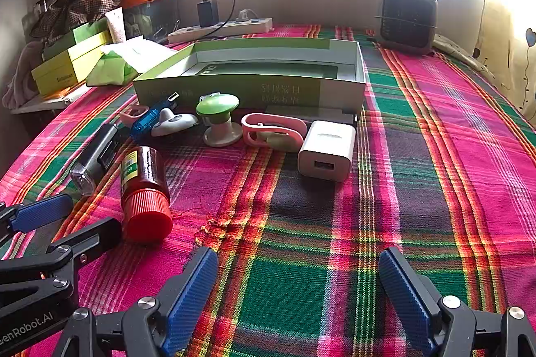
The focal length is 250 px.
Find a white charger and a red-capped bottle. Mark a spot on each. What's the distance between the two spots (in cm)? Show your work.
White charger: pixel (326, 153), depth ≈ 15.1 cm
Red-capped bottle: pixel (145, 194), depth ≈ 11.8 cm
Gap across the image ≈ 10.1 cm
Depth gap = 15.1 − 11.8 = 3.3 cm
Distance = √(gap across the image² + depth gap²) = √(10.1² + 3.3²) = 10.6 cm
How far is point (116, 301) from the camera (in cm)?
10.0
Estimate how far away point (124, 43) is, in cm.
32.5
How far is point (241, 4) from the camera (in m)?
0.589
